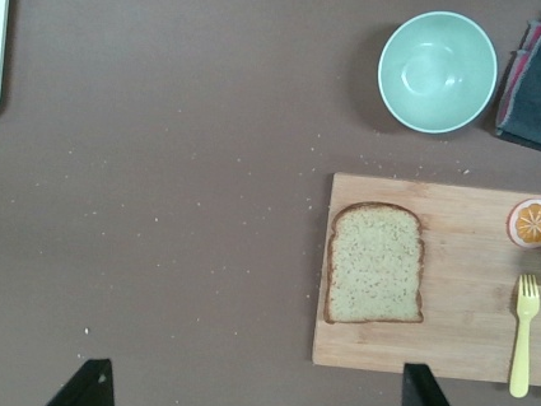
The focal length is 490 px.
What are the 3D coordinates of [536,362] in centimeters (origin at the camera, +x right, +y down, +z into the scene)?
(32.6, 19.5, 58.7)

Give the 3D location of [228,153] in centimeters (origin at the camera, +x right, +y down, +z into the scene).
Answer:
(-4.8, -5.8, 57.3)

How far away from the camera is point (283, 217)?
0.58 meters

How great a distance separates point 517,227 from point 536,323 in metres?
0.13

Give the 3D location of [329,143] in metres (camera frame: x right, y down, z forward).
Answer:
(0.067, -0.069, 0.563)

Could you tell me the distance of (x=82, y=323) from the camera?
24.88 inches

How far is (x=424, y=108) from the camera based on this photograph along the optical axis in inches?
20.77

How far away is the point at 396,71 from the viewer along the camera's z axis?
524 millimetres

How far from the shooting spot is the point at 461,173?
55.9cm

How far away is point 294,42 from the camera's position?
1.780 feet

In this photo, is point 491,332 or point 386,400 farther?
point 386,400

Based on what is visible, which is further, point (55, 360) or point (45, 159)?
point (55, 360)

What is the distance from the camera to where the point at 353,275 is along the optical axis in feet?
1.90

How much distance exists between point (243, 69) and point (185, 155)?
4.73 inches

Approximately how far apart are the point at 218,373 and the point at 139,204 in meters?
0.24

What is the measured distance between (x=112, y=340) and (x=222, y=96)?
33.7 centimetres

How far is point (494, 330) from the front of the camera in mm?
581

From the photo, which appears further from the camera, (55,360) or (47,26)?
(55,360)

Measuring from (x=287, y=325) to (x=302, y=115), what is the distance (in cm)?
25.8

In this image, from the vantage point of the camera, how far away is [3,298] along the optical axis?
0.63 m

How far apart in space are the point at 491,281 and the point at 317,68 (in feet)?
1.05
